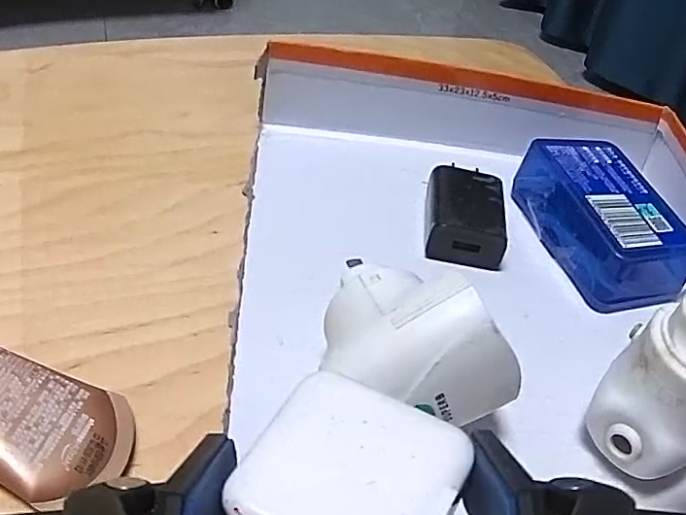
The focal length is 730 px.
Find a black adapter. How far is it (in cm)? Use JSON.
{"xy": [463, 223], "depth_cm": 31.1}
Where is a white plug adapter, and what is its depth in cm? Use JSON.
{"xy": [417, 344], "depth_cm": 21.4}
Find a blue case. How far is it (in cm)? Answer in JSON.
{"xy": [605, 220], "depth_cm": 31.0}
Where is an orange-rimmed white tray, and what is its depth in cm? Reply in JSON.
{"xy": [451, 85], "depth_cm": 36.5}
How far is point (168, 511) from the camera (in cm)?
10.9
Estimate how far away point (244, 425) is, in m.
0.243
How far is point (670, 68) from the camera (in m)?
1.288
